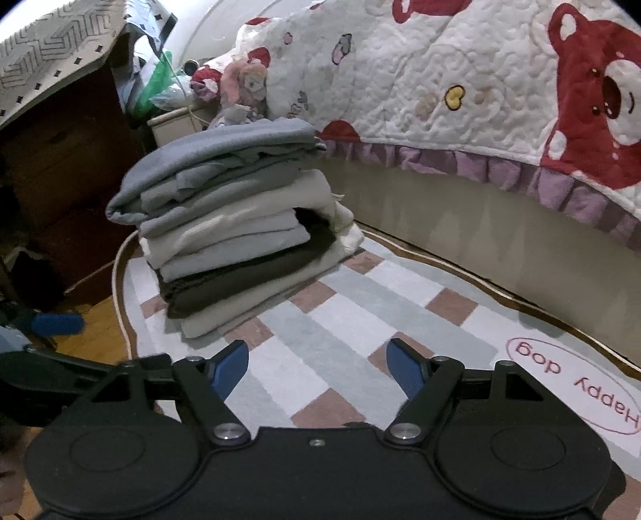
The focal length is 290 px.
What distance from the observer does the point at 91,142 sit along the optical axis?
511mm

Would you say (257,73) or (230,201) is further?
(257,73)

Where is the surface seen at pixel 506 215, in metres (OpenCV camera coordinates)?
(0.281, -0.103, 0.374)

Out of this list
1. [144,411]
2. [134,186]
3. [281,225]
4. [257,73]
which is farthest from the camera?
[257,73]

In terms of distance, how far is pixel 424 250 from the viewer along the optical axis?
56.2 cm

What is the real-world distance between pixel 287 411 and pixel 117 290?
0.533 metres

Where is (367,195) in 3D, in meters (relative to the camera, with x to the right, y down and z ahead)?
(0.114, -0.192, 0.627)

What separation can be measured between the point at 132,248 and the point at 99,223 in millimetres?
113

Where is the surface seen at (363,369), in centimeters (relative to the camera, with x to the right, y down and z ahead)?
(6.3, 10.7, 37.6)

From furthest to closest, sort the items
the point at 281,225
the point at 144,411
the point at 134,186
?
the point at 281,225 > the point at 134,186 > the point at 144,411

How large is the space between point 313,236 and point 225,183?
0.594 ft

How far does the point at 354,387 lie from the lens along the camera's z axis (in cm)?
35.6

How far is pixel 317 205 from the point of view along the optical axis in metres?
0.485

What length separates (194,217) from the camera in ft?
1.268

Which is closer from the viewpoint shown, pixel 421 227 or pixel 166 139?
pixel 421 227

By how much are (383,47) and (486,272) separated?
42.6cm

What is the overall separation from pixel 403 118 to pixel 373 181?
6.54 inches

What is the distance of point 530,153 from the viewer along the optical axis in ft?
0.926

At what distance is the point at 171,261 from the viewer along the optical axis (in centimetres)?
41.5

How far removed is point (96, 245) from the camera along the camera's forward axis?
0.622 m

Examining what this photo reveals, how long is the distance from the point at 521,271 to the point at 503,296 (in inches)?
2.08

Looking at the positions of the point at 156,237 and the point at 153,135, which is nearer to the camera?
the point at 156,237

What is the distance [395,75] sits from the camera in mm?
404
